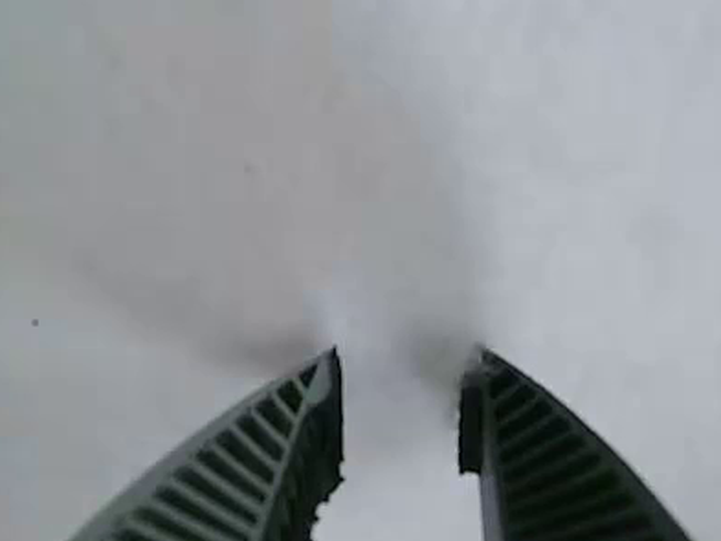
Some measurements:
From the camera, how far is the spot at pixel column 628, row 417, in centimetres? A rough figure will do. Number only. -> 13
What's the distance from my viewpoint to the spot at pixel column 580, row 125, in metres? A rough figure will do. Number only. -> 0.11
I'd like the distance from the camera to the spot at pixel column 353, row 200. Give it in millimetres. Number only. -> 116
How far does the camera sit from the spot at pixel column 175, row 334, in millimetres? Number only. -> 123
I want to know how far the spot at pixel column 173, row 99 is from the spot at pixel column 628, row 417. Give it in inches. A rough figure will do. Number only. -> 3
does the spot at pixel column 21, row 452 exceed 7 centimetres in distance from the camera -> yes
